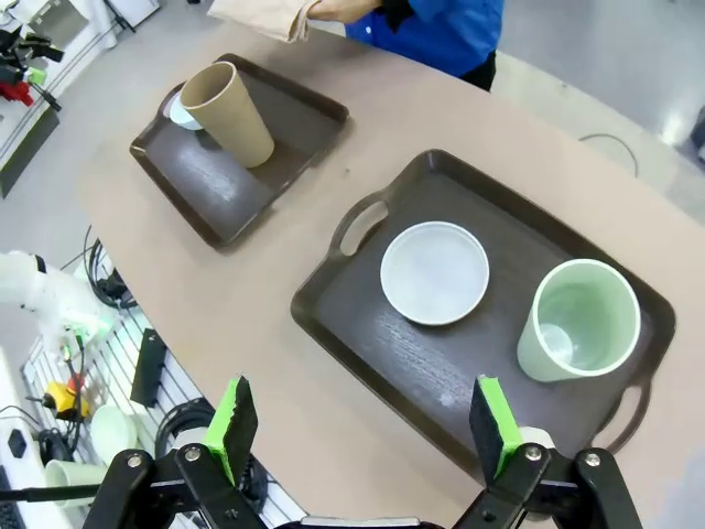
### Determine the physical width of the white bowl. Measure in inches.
4.5

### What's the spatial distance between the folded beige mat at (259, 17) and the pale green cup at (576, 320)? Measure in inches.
23.5

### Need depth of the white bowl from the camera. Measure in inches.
17.6

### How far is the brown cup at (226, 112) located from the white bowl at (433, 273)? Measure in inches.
13.0

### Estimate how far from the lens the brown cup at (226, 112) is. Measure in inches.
18.5

